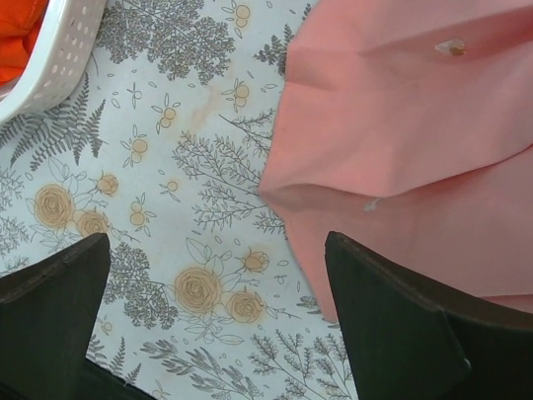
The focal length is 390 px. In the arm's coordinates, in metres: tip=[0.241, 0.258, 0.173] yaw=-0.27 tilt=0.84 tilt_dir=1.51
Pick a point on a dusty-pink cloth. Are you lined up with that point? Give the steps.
Dusty-pink cloth: at (405, 132)
Spot straight below the gripper: (263, 205)
Offset right in the image ≈ 0.089 m
Offset up in the image ≈ 0.050 m
Image right, in the arm's axes = (cos(yaw), sin(yaw)) = (cos(-0.27), sin(-0.27)) = (0.964, -0.267)
Image up, in the arm's axes = (-sin(yaw), cos(yaw)) = (0.267, 0.964)
Move = offset right × image right + offset up × image up = 0.089 × (0.964, -0.267) + 0.050 × (0.267, 0.964) = (0.099, 0.024) m
Goal = tip + move = (0.241, 0.258) + (0.099, 0.024) = (0.340, 0.282) m
Length of the move = √(0.099² + 0.024²) = 0.102 m
Lined up (within 0.02 m)? 0.102 ≥ 0.02, so no
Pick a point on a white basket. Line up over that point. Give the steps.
White basket: at (52, 64)
Spot straight below the gripper: (263, 205)
Offset right in the image ≈ -0.133 m
Offset up in the image ≈ 0.097 m
Image right, in the arm's axes = (cos(yaw), sin(yaw)) = (cos(-0.27), sin(-0.27)) = (0.964, -0.267)
Image up, in the arm's axes = (-sin(yaw), cos(yaw)) = (0.267, 0.964)
Move = offset right × image right + offset up × image up = -0.133 × (0.964, -0.267) + 0.097 × (0.267, 0.964) = (-0.102, 0.129) m
Goal = tip + move = (0.241, 0.258) + (-0.102, 0.129) = (0.139, 0.387) m
Length of the move = √((-0.102)² + 0.129²) = 0.164 m
Lined up to begin with (within 0.02 m)? 0.164 ≥ 0.02, so no
